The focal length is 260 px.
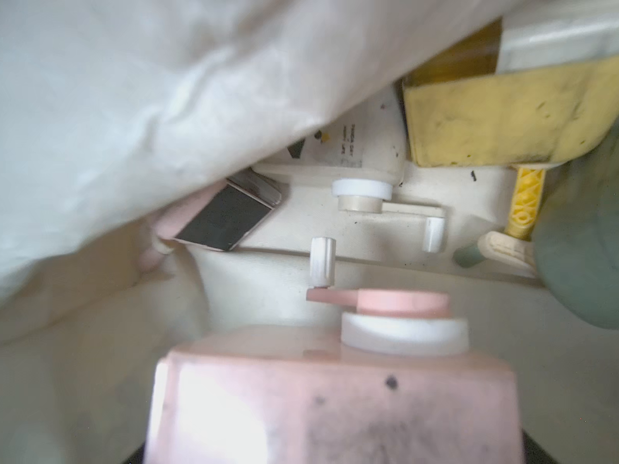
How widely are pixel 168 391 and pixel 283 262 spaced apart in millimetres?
116

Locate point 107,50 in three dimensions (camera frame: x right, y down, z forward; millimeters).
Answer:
(-36, -30, 46)

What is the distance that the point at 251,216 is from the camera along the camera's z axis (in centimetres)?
15.7

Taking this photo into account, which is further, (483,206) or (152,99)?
(483,206)

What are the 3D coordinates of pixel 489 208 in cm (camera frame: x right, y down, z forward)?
(10.9, -1.3, 16.1)

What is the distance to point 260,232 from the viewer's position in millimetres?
176

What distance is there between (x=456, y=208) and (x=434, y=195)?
0.048 ft

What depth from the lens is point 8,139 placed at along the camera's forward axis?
0.052 meters

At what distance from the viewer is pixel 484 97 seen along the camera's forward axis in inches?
4.11

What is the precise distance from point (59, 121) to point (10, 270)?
0.045 m

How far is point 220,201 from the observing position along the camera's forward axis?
5.55 inches

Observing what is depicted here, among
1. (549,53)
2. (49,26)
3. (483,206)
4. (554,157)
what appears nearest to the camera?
(49,26)

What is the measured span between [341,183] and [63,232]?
4.53 inches

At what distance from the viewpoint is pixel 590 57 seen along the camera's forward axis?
86 millimetres

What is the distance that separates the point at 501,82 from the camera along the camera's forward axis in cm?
9.8

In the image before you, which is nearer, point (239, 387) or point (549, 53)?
point (239, 387)

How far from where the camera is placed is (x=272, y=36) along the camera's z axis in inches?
1.85

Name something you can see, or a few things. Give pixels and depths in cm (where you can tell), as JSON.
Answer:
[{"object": "yellow sharpener", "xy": [491, 121], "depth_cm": 11.3}, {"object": "pink pencil sharpener", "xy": [330, 401]}]
